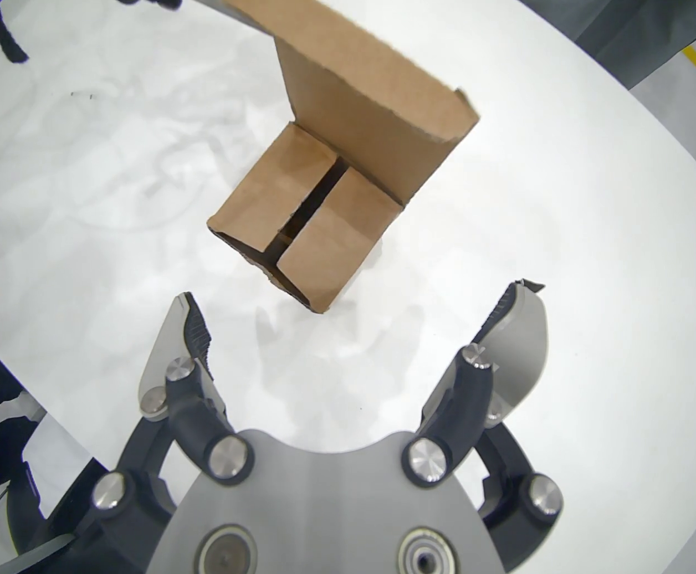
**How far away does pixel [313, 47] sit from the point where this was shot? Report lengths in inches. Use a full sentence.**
From the viewpoint of this photo, pixel [313, 47] is 2.5 inches away.

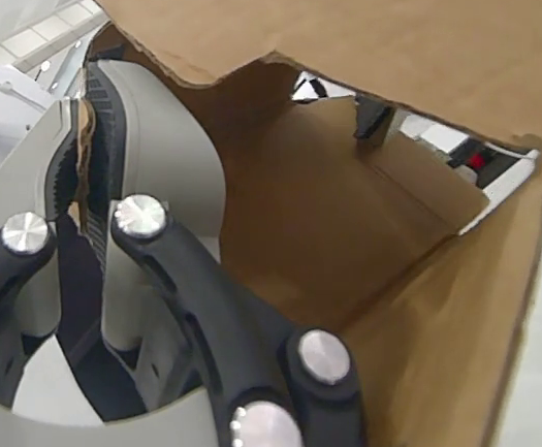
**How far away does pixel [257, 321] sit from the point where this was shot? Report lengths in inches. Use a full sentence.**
From the viewpoint of this photo, pixel [257, 321] is 3.2 inches away.

